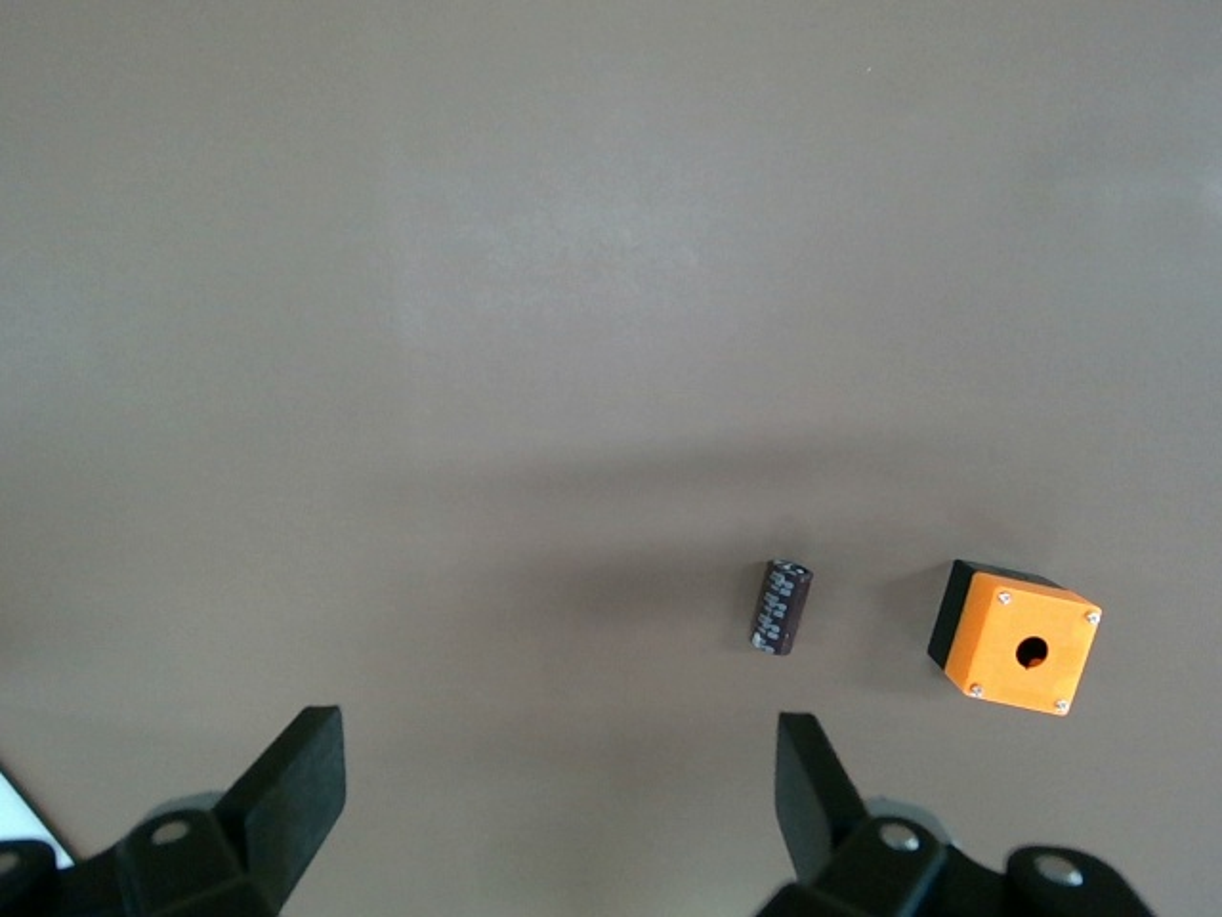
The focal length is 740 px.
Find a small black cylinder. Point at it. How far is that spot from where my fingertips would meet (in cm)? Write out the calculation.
Where the fingertips would meet: at (567, 730), depth ≈ 16.4 cm
Small black cylinder: at (781, 608), depth ≈ 51.2 cm
Ahead = object depth - fingertip depth = 51.2 - 16.4 = 34.8 cm
Right of the fingertips ≈ 12.6 cm
Down from the fingertips ≈ 4.2 cm
Straight-line distance = sqrt(ahead^2 + right^2 + down^2) = sqrt(34.8^2 + 12.6^2 + 4.2^2) = 37.2 cm
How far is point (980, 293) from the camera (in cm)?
50.1
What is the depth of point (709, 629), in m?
0.546
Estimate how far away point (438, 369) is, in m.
0.518
